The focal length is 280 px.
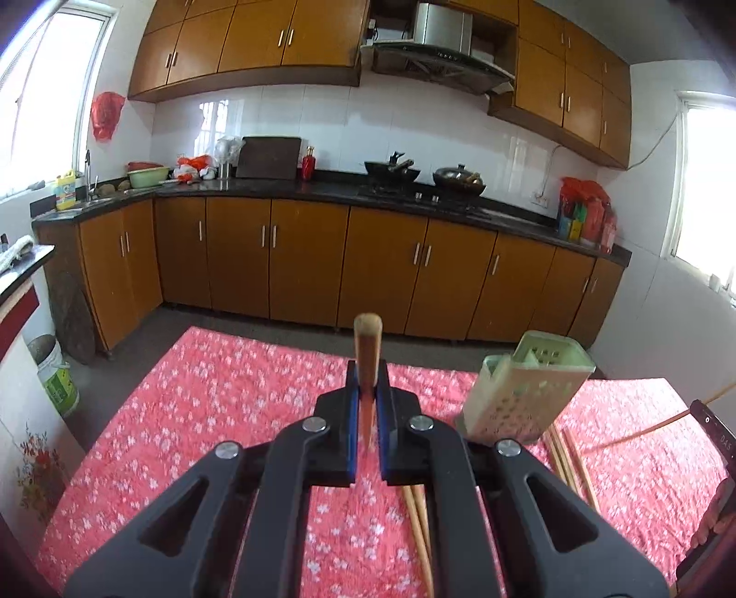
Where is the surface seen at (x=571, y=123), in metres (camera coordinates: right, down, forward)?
(1.285, -1.115, 1.162)

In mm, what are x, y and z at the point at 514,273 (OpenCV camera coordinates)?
(814, -152, 1410)

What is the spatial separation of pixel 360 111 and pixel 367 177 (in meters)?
0.460

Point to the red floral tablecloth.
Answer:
(207,405)

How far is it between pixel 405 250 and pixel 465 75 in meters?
1.133

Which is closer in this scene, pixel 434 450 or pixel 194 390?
pixel 434 450

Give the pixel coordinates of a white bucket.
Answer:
[55,377]

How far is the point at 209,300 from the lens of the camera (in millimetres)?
1471

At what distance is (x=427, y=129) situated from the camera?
1.570 m

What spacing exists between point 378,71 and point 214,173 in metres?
1.274

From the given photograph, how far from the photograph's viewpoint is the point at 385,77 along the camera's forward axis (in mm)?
1411

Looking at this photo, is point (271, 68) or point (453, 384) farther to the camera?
point (271, 68)

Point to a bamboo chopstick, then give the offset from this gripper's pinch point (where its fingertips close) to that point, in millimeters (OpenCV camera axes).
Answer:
(368, 341), offset (1, -22, -43)

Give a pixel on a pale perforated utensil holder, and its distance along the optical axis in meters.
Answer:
(525, 391), 0.257 meters

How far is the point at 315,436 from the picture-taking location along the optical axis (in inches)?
2.81

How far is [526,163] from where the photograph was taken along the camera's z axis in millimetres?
1637

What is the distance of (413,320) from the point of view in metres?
1.540

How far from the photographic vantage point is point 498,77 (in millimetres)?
1056

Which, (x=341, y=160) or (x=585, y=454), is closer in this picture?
(x=585, y=454)

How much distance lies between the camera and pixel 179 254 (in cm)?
134.0

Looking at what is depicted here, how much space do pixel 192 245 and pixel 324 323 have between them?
2.834 ft
